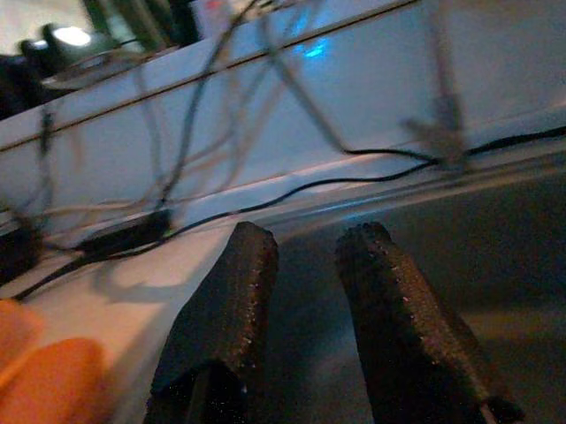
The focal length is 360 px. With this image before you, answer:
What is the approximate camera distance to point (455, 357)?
0.058m

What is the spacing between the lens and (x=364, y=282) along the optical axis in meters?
0.084

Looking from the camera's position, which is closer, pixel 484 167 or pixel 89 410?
pixel 89 410

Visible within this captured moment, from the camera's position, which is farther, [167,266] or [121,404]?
[167,266]

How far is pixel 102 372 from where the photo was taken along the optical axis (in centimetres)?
24.6

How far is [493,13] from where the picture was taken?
39.0cm

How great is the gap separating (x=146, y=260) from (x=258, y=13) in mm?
345

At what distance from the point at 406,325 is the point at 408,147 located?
1.424 feet

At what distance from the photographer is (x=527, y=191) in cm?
36.4

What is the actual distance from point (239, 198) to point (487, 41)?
1.224 ft

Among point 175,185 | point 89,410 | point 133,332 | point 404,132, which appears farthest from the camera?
point 175,185

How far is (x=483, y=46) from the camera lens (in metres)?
0.408

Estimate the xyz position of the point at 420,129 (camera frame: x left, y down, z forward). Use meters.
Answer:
(-0.150, -0.087, 0.382)

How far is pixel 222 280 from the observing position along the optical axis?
0.238ft

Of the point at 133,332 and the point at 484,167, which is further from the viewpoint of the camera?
the point at 484,167

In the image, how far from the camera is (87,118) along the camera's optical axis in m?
0.532

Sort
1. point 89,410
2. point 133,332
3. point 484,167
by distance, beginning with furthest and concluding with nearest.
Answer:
point 484,167, point 133,332, point 89,410

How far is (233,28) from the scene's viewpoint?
1.401ft

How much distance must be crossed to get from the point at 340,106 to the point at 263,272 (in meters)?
0.420

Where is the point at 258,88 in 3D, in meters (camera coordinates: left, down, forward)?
(0.032, -0.161, 0.470)

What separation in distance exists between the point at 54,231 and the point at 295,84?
494 mm

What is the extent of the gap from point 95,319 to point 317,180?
316 millimetres

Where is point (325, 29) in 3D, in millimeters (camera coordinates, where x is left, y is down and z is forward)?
(-52, -217, 423)
